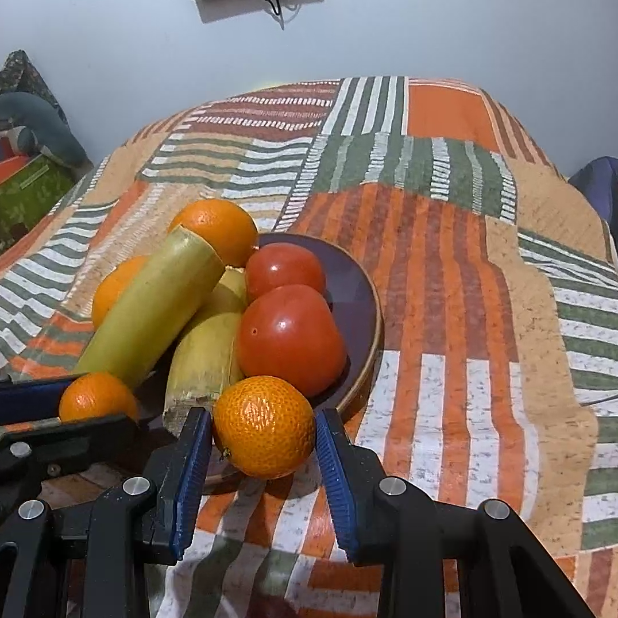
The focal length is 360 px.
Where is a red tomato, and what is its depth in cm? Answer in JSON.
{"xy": [288, 338], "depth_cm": 14.1}
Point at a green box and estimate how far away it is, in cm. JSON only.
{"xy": [16, 205], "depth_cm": 113.4}
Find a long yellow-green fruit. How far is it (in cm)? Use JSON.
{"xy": [179, 275], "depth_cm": 15.8}
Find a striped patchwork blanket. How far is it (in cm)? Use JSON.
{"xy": [543, 387], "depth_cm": 13.4}
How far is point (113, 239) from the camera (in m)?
0.318
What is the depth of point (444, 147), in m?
0.290
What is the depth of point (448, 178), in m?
0.267
